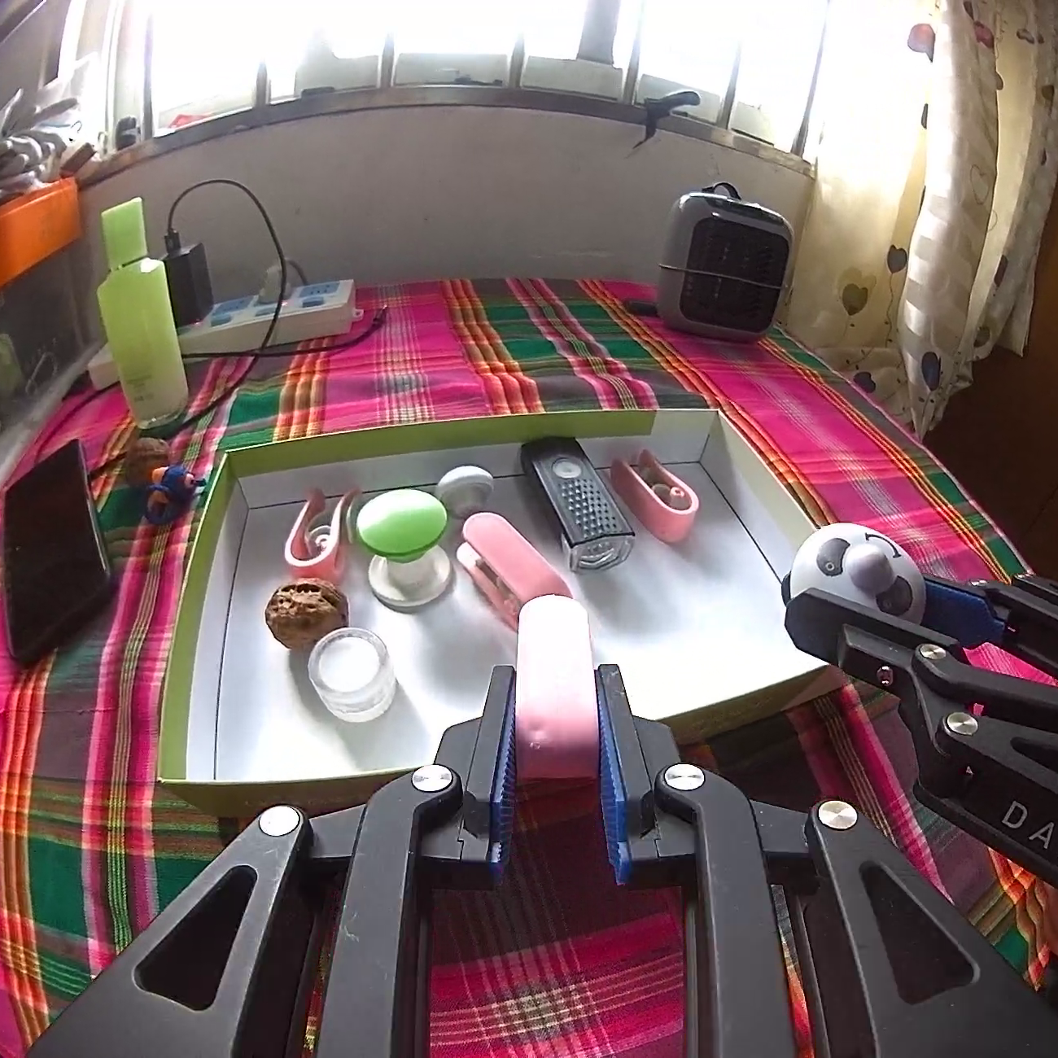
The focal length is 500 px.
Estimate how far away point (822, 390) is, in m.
0.38
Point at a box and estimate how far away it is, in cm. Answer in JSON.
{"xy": [692, 618], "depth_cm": 19.5}
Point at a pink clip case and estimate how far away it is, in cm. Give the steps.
Location: (665, 504)
Endpoints: (619, 459), (690, 530)
Apparent size = √((690 − 619)² + (530 − 459)²) = 100 px
Actual size ≈ 4.7 cm
Depth = focal length × actual size ÷ apparent size = 500 × 4.7 ÷ 100 = 23.5 cm
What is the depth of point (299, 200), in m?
0.39
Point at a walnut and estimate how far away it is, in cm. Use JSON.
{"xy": [308, 608], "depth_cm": 14.9}
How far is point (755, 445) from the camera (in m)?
0.29
